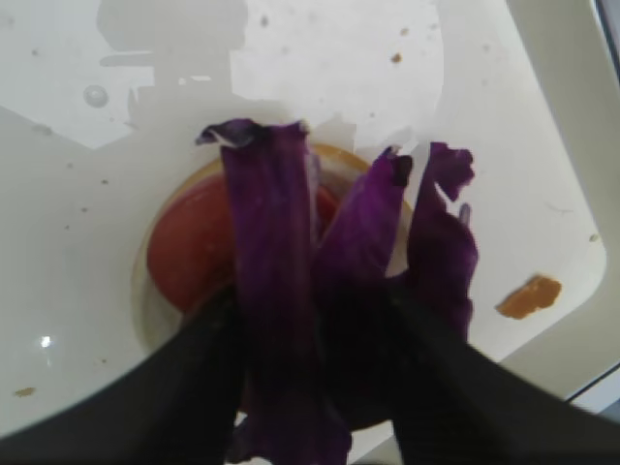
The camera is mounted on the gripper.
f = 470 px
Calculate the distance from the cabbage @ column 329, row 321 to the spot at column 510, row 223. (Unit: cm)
9.3 cm
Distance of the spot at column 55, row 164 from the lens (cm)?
13.4 cm
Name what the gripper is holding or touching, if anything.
Purple cabbage-like pieces
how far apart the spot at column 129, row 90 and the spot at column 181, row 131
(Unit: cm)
1.7 cm
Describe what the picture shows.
Dark, blurry gripper fingers are over purple cabbage-like pieces, which lie on top of something red and a round, pale tan-edged base on a white surface with scattered crumbs.
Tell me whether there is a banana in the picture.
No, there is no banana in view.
